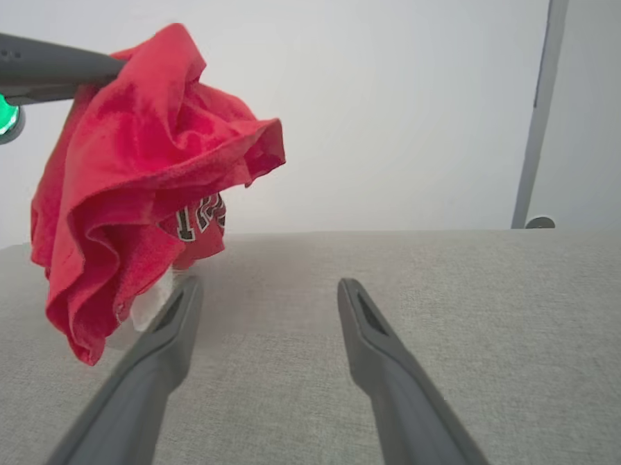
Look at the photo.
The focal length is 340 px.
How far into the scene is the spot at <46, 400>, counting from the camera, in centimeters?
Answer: about 22.5 cm
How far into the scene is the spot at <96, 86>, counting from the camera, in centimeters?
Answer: about 18.4 cm
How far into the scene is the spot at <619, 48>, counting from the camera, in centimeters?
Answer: about 48.2 cm
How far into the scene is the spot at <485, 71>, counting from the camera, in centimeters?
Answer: about 50.6 cm
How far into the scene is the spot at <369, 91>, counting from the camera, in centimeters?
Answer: about 53.3 cm
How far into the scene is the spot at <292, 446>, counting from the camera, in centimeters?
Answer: about 19.1 cm
